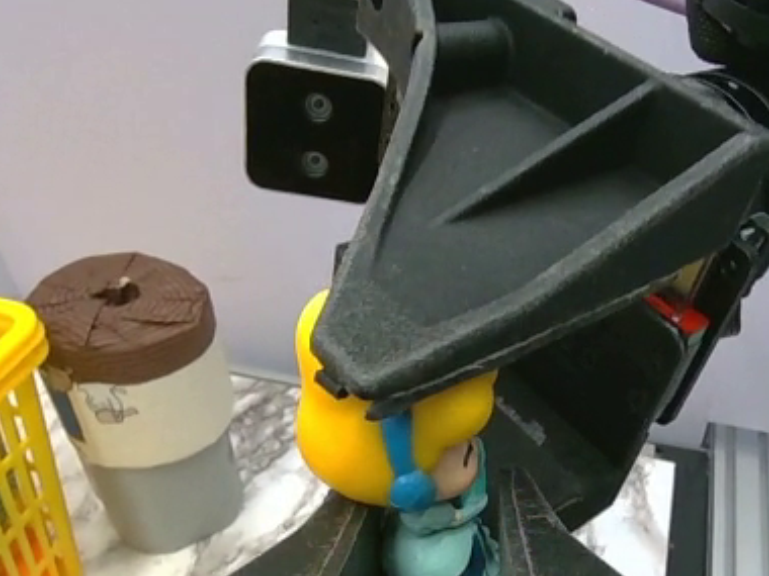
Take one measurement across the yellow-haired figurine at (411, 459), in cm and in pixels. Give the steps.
Actual size ≈ 2.7 cm
Endpoints: (307, 462), (483, 457)
Apparent size = √((483 - 307)² + (462 - 457)²) = 176 px
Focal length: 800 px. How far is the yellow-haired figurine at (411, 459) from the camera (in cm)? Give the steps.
Depth = focal length · actual size / apparent size = 800 · 2.7 / 176 = 12.3 cm
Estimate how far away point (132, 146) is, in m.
0.704
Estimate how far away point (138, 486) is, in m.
0.567
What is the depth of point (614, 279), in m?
0.118
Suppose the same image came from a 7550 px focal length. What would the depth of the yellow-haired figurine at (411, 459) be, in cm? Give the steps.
Depth = focal length · actual size / apparent size = 7550 · 2.7 / 176 = 115.8 cm
